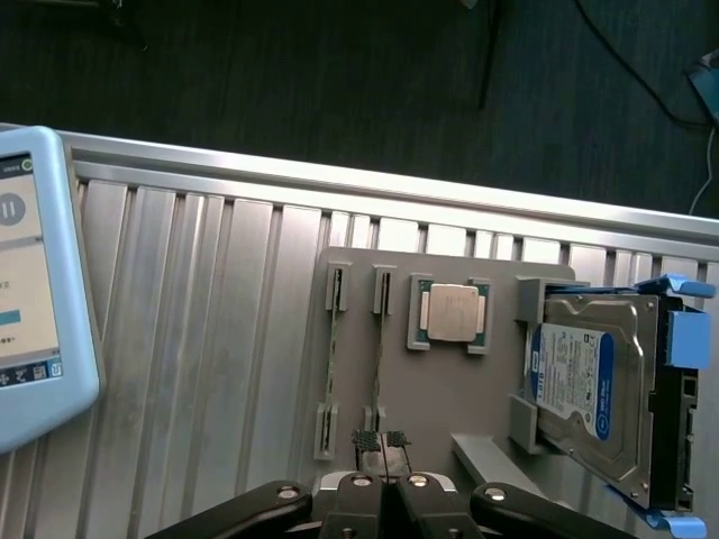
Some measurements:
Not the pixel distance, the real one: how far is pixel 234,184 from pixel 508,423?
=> Around 29.3 centimeters
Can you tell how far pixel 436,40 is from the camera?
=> Around 125.8 centimeters
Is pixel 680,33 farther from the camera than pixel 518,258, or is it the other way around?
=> Pixel 680,33
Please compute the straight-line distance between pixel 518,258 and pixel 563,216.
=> Around 5.2 centimeters
